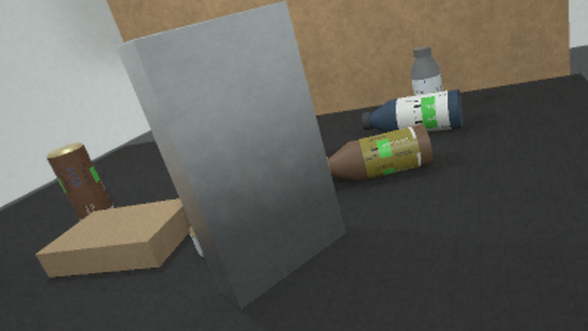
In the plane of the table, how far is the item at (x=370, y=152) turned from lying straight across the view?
2°.
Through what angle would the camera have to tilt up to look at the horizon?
20°.
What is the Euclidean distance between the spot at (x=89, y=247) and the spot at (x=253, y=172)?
27.1 centimeters.
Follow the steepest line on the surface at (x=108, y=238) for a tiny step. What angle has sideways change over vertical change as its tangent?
89°.
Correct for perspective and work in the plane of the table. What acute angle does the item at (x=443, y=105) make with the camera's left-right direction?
24°.
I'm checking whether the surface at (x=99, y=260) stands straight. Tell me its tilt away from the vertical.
0°.
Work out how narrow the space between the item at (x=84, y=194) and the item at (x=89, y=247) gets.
1.7 centimeters.
